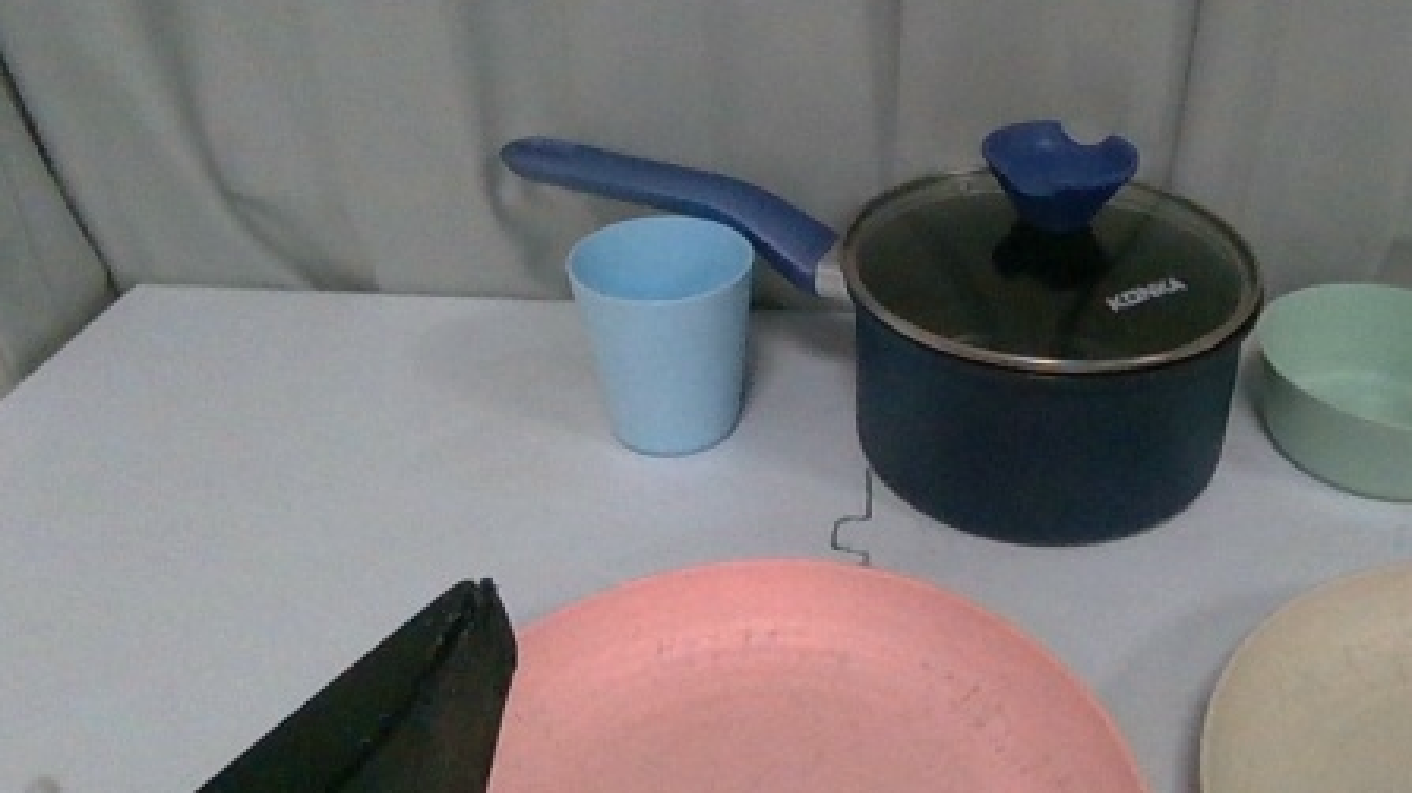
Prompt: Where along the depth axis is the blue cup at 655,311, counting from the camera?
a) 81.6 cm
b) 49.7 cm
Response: b) 49.7 cm

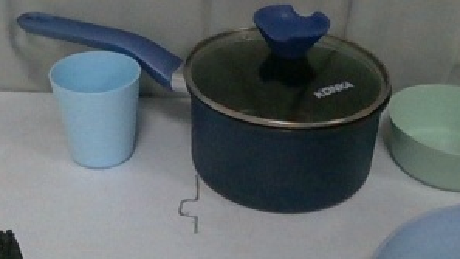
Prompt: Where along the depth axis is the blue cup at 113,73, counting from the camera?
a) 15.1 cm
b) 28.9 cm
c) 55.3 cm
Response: c) 55.3 cm

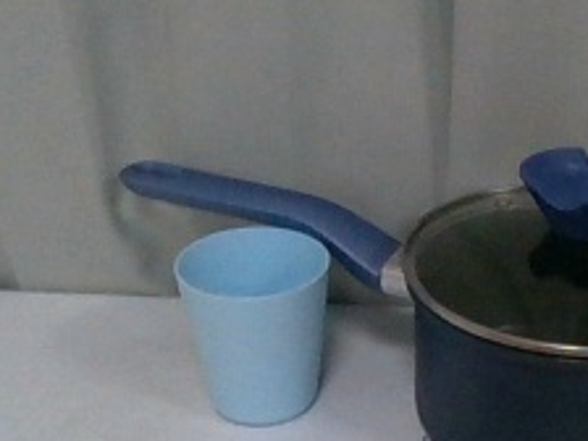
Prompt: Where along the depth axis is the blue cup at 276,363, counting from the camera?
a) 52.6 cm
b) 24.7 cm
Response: a) 52.6 cm

